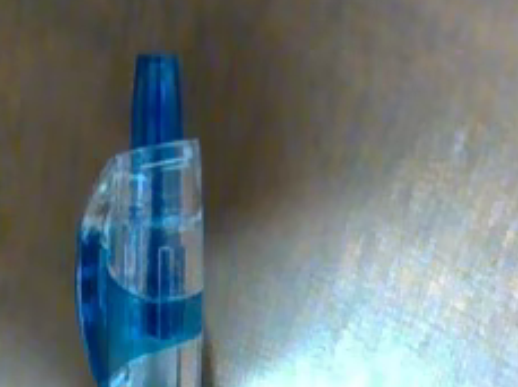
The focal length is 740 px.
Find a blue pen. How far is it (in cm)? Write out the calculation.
Location: (143, 225)
Edge pixels: (80, 314), (202, 314)
Span in pixels = 202 − 80 = 122 px
Real span ≈ 1.6 cm
Distance = focal length × real span / span in pixels = 740 × 1.6 / 122 = 9.7 cm
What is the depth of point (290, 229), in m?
0.094
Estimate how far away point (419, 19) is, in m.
0.089
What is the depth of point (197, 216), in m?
0.093
